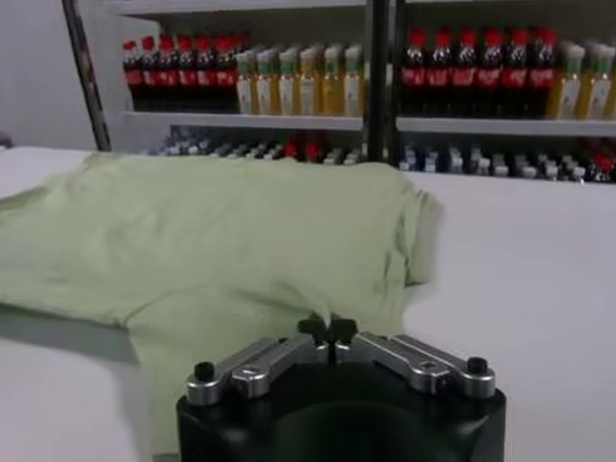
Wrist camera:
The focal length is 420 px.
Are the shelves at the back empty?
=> No, they hold bottles
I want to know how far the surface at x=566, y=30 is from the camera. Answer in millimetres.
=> 1325 millimeters
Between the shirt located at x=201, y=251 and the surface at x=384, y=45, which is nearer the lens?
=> the shirt located at x=201, y=251
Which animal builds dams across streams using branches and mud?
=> The beaver
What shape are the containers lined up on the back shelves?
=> Tall and roughly cylindrical, with narrow necks
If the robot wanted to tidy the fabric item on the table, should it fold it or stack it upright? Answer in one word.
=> Fold
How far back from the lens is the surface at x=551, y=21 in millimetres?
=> 1320 millimeters
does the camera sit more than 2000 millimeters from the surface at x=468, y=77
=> nope
